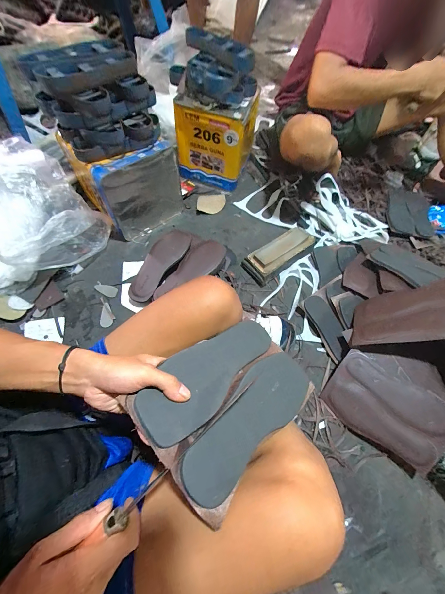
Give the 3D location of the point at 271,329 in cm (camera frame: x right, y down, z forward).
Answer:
(11.9, 7.8, 59.0)

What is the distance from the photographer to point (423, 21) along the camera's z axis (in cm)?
82.0

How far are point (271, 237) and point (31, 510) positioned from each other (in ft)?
2.68

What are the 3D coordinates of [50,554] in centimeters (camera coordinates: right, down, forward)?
(-15.4, 23.0, 21.8)

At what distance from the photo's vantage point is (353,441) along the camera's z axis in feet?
1.87

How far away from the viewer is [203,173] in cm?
92.6

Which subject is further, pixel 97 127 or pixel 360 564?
pixel 97 127

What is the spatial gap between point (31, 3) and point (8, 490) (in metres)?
2.49

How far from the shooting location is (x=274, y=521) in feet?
0.77

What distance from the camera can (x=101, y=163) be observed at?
0.64 m

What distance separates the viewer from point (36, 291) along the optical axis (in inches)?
27.20

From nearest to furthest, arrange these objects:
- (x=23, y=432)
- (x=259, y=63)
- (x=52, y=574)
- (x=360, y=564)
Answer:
1. (x=52, y=574)
2. (x=23, y=432)
3. (x=360, y=564)
4. (x=259, y=63)

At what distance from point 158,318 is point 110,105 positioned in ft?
1.85

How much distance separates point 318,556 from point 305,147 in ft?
2.46

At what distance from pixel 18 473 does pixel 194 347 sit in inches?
9.66

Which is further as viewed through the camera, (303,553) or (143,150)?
(143,150)

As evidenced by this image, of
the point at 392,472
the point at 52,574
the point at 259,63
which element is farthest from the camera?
the point at 259,63

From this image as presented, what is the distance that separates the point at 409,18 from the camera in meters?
0.81

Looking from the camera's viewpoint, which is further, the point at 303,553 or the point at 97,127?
the point at 97,127

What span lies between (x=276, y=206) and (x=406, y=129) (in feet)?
2.44

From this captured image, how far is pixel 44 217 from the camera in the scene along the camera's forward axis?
0.63 meters

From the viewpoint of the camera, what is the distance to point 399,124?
32.03 inches

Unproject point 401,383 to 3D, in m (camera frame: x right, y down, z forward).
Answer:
(0.404, 0.196, 0.551)
